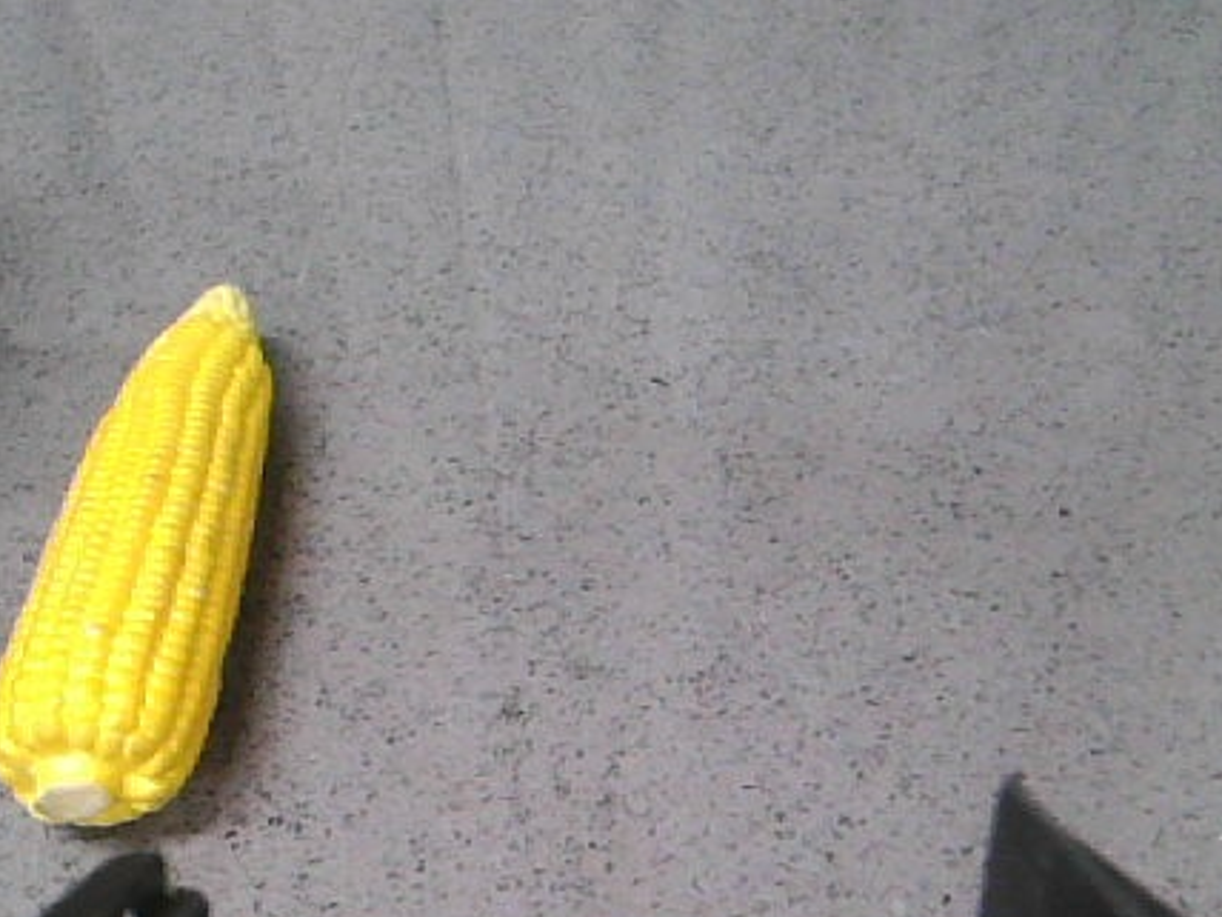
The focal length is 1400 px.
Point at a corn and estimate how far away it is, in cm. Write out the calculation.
Position in the image: (104, 687)
Opposite edges: (59, 521), (239, 594)
Apparent size = sqrt((239 - 59)**2 + (594 - 521)**2) = 194 px
Actual size ~ 4.7 cm
Distance from the camera = focal length * actual size / apparent size = 1400 * 4.7 / 194 = 33.9 cm
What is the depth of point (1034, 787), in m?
0.341
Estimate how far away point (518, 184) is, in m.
0.520
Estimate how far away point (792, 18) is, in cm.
59.6
